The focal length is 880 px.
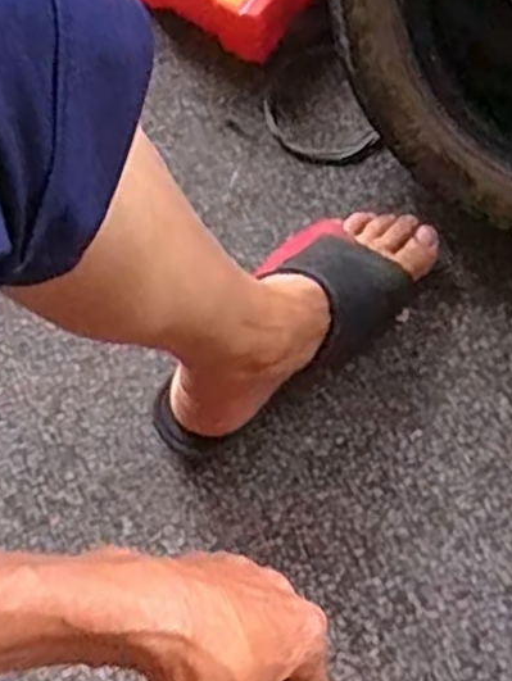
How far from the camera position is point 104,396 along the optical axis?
642 mm

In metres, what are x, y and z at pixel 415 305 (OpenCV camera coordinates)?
(0.117, -0.026, 0.651)

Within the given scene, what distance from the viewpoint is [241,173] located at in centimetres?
67.7

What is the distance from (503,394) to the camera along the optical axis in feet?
2.094

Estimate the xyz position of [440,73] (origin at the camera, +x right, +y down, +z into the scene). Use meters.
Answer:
(0.124, -0.178, 0.579)

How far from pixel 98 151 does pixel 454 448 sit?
15.82 inches

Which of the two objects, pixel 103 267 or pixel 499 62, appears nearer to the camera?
pixel 103 267

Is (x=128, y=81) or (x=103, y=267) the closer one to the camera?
(x=128, y=81)

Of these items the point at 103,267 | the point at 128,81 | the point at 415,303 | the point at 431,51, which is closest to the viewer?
the point at 128,81

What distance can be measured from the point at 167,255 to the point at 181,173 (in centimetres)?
31.2

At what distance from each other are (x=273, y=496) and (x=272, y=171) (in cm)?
24.7

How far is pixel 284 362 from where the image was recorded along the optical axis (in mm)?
540

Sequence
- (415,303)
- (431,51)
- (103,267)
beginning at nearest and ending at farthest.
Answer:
(103,267), (431,51), (415,303)

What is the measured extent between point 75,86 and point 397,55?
353 millimetres

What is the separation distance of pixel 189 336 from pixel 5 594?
19.7 cm

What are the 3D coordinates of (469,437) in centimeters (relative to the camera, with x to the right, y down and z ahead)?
(14.8, 6.7, 62.8)

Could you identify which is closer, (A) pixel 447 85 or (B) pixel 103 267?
(B) pixel 103 267

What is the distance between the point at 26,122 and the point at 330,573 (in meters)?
0.427

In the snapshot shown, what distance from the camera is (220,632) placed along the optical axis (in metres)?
0.333

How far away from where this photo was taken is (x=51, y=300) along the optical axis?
375mm

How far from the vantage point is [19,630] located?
0.967ft

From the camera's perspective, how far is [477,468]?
0.624m

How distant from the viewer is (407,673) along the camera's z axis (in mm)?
594
